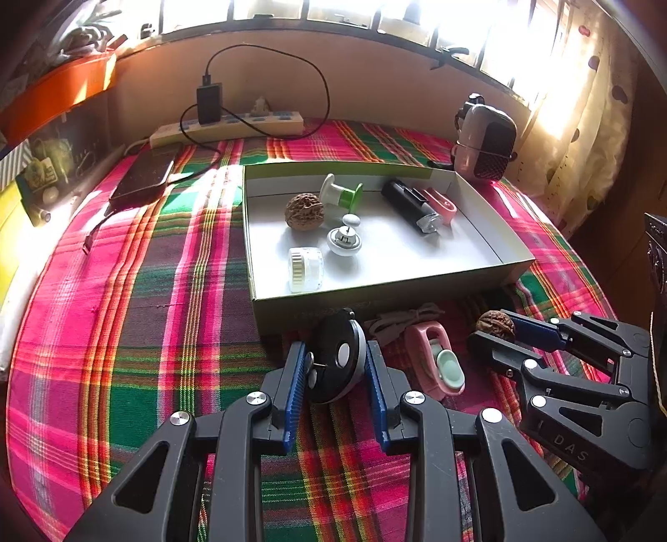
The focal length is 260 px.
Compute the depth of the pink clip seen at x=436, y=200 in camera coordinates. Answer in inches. 9.4 in
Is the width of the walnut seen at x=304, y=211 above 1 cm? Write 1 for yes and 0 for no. 1
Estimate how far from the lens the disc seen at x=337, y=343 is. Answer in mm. 116 mm
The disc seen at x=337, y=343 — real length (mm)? 41 mm
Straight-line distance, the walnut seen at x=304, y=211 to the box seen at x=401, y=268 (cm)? 8.5 cm
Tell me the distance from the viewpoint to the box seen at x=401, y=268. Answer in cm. 19.4 cm
